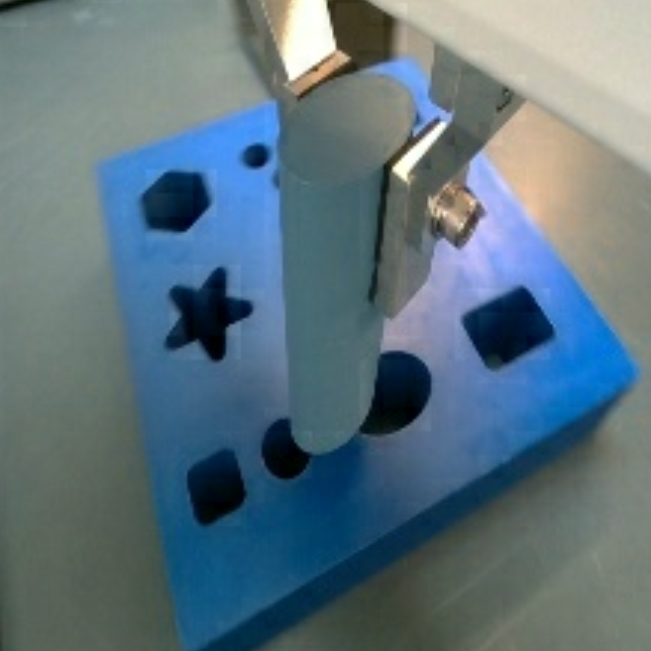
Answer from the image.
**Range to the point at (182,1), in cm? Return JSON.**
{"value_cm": 48.3}

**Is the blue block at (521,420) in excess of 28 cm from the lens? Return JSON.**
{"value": false}

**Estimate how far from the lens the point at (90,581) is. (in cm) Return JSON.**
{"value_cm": 23.1}

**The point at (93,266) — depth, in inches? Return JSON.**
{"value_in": 12.7}

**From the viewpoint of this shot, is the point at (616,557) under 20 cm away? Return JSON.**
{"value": false}

